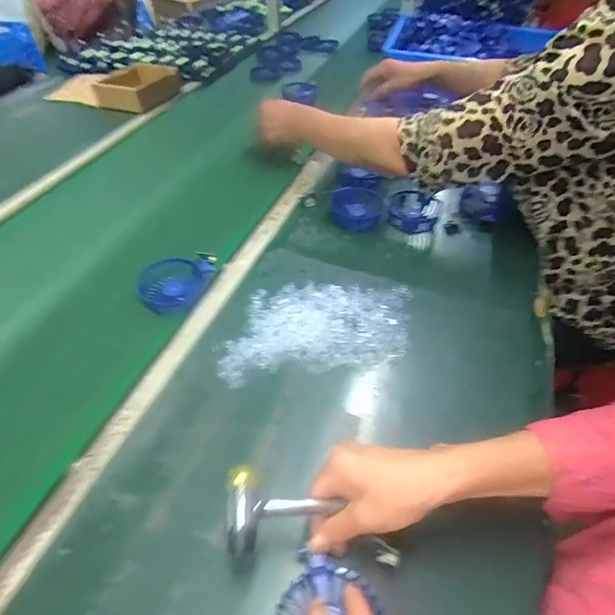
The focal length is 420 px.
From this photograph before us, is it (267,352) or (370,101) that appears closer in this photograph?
(267,352)

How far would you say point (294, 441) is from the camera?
43.3 centimetres

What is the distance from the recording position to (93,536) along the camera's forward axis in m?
0.373

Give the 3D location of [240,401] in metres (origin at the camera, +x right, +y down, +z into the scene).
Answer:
(-0.073, 0.103, 0.465)

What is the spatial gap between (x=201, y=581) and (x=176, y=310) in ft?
1.033

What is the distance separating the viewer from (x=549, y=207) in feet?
2.055

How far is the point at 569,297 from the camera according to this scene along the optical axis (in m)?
0.675

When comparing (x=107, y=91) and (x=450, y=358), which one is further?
(x=107, y=91)

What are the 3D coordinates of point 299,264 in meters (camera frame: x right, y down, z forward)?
(-0.011, -0.062, 0.615)

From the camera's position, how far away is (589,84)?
481 mm

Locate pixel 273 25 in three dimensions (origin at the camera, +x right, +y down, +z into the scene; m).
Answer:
(-0.116, -0.970, 1.460)

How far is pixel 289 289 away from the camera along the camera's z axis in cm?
57.7

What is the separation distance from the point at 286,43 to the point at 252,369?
1163 mm

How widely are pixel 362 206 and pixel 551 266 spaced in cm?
31.1

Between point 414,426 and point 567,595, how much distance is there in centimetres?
18.6

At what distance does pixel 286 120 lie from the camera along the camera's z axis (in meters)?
0.723

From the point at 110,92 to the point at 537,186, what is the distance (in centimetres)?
90.9

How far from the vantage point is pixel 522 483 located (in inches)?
13.05

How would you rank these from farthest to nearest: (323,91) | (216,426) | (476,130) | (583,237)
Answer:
(323,91)
(583,237)
(476,130)
(216,426)

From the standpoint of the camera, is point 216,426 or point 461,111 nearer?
point 216,426

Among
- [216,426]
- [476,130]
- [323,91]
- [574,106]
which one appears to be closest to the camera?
[216,426]

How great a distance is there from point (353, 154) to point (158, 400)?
473 millimetres

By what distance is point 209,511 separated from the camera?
38.6cm
